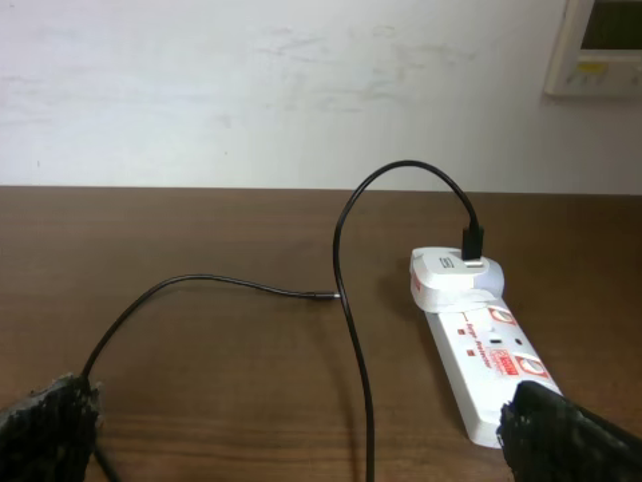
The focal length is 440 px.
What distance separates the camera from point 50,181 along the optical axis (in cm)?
60.2

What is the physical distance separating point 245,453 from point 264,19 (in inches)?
18.48

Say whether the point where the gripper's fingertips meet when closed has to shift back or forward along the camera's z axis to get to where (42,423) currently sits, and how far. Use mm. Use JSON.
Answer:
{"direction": "back", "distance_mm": 20}

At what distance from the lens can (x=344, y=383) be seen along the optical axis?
1.044 feet

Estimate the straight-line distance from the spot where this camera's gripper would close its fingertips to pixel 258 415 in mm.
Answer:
215

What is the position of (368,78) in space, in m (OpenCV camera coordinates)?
(0.060, -0.208, 0.557)

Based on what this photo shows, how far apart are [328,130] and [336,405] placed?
15.30 inches

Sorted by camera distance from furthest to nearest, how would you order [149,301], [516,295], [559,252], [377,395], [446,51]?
[446,51]
[559,252]
[516,295]
[149,301]
[377,395]

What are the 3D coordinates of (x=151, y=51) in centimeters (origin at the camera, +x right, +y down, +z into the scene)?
(-20.9, -23.4, 52.7)

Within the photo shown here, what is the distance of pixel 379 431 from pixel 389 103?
424mm

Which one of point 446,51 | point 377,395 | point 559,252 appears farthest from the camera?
point 446,51

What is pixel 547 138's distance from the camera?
0.61 metres

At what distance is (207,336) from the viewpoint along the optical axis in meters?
0.35

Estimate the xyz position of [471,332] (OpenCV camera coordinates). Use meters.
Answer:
(0.113, 0.069, 0.332)

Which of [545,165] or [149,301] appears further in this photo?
[545,165]

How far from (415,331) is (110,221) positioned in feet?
1.26

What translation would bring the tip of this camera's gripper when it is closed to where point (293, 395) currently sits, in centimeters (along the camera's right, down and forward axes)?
(-1.6, 7.5, 21.2)

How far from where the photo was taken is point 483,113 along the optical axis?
0.59 meters

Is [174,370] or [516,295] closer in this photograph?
[174,370]

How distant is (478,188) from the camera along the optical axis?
642mm

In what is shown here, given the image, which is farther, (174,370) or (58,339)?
(58,339)

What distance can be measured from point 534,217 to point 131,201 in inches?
20.96

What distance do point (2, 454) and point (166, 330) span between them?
30.8 centimetres

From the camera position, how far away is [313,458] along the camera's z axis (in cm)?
26.6

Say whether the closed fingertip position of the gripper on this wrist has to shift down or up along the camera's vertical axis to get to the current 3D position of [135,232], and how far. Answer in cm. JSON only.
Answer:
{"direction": "up", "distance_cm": 4.5}

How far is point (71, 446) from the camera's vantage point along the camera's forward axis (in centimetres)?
8.4

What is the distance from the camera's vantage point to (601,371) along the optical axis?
34.1cm
